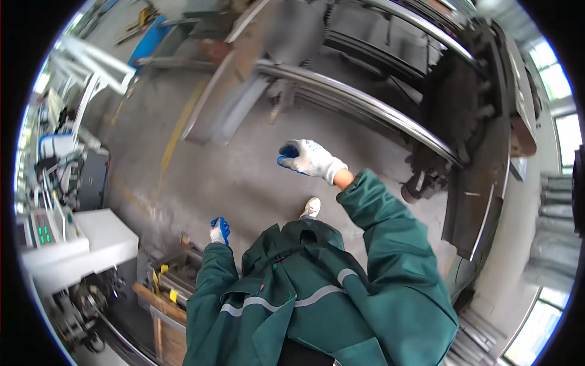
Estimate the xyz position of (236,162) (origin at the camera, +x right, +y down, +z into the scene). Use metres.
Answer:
(-0.485, -0.209, 1.317)

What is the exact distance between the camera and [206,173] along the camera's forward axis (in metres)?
1.302

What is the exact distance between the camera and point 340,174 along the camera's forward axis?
381 mm

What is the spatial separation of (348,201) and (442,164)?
2.181 ft

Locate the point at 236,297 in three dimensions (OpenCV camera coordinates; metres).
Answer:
(-0.126, 0.206, 0.306)

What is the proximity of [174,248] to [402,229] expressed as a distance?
5.444ft

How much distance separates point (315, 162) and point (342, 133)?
997 mm

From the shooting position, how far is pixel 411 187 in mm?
1085

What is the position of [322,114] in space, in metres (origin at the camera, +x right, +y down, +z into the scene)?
(0.152, -0.551, 1.258)

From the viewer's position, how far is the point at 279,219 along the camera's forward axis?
1.366 meters

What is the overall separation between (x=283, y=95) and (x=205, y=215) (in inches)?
42.32

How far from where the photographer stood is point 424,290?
0.583 ft

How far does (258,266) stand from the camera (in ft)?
1.668

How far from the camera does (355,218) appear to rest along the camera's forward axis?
1.323 ft

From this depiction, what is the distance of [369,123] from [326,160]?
97.5 cm

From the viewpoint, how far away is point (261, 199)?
1.343m

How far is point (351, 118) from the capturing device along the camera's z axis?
120.9 cm

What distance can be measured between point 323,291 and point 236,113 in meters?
0.552
